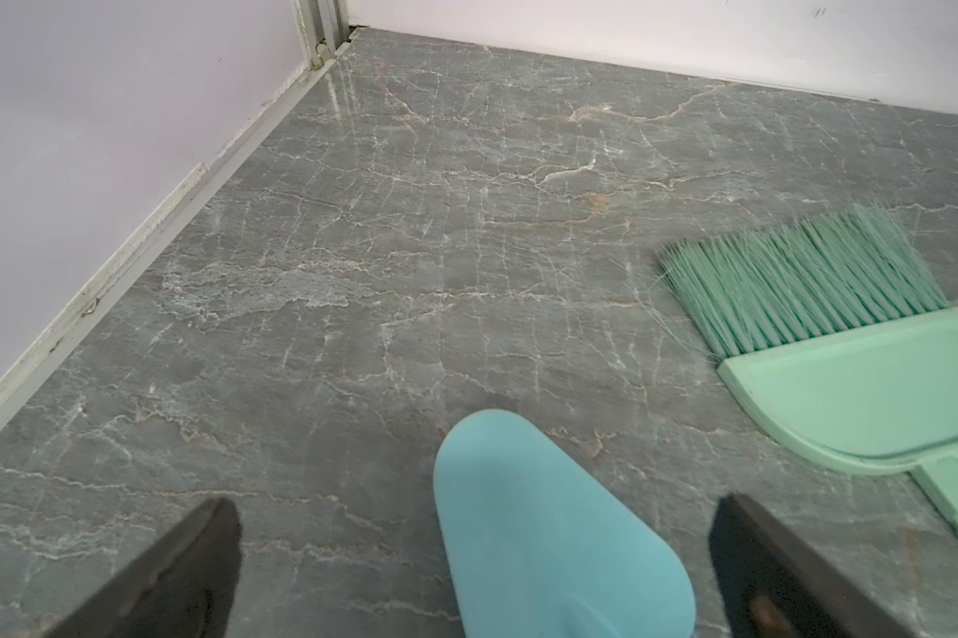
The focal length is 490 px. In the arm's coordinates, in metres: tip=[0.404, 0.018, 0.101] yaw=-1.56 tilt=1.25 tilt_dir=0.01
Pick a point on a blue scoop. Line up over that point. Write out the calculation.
Blue scoop: at (555, 563)
Where the gripper would land: (464, 610)
Gap right in the image ≈ 0.030 m
Gap up in the image ≈ 0.012 m
Image right, in the arm's axes = (cos(yaw), sin(yaw)) = (cos(-1.56), sin(-1.56)) = (0.011, -1.000)
Image up, in the arm's axes = (-sin(yaw), cos(yaw)) = (1.000, 0.011)
Move = gap right * image right + gap up * image up = 0.030 * (0.011, -1.000) + 0.012 * (1.000, 0.011) = (0.012, -0.030) m
Target = tip + move = (0.404, 0.018) + (0.012, -0.030) = (0.416, -0.012) m
Distance to move = sqrt(0.012^2 + (-0.030)^2) = 0.032 m
Lined up before moving (within 0.02 m)? 0.032 >= 0.02, so no
